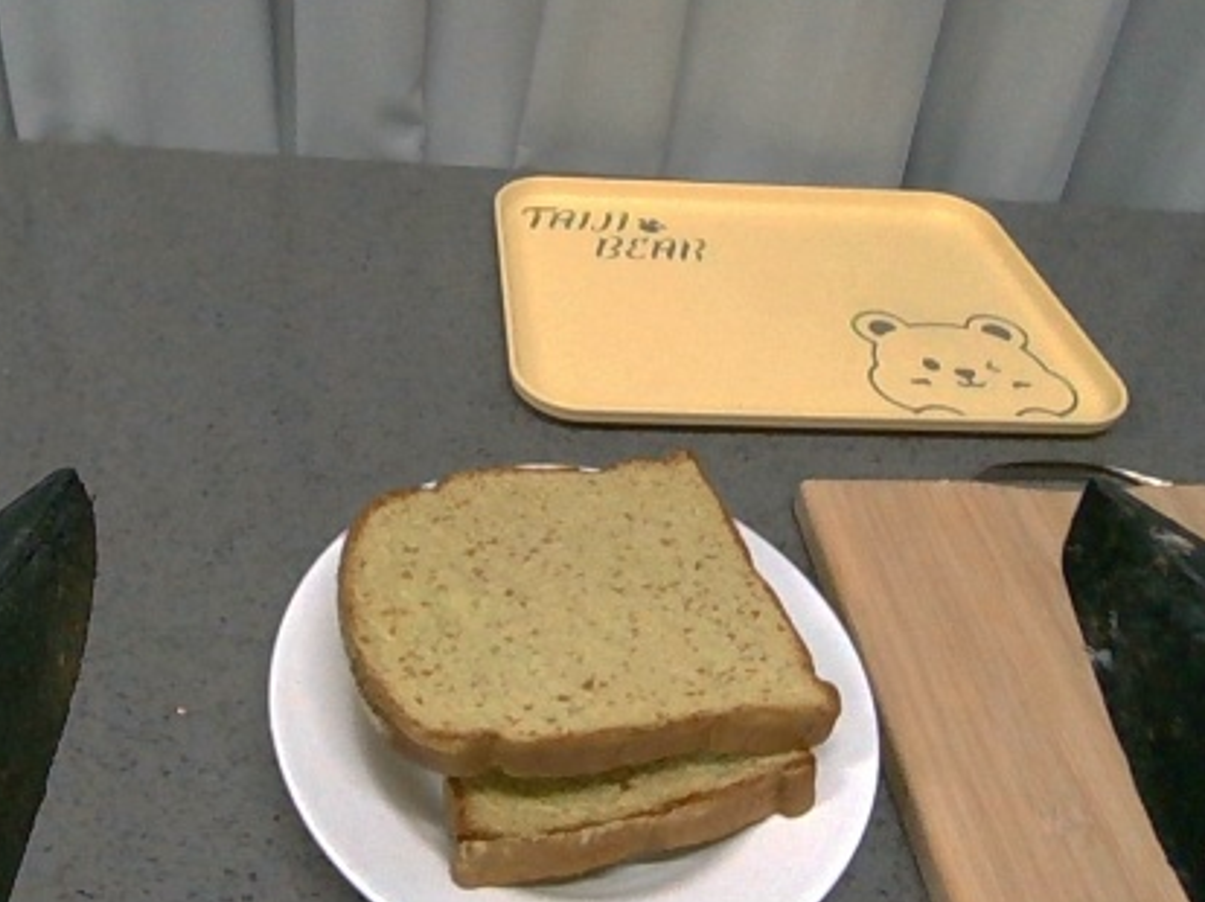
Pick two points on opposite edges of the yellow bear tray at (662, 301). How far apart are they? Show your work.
Real size ≈ 31.2 cm
Opposite edges: (505, 298), (1067, 312)
Apparent size = √((1067 - 505)² + (312 - 298)²) = 562 px
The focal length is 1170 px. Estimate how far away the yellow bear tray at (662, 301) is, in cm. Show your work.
Distance = focal length × real size / apparent size = 1170 × 31.2 / 562 = 65.0 cm
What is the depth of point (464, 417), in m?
0.542
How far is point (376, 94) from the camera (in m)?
0.735
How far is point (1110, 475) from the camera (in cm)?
53.3
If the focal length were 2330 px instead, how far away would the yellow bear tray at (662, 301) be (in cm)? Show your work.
Distance = focal length × real size / apparent size = 2330 × 31.2 / 562 = 129.4 cm
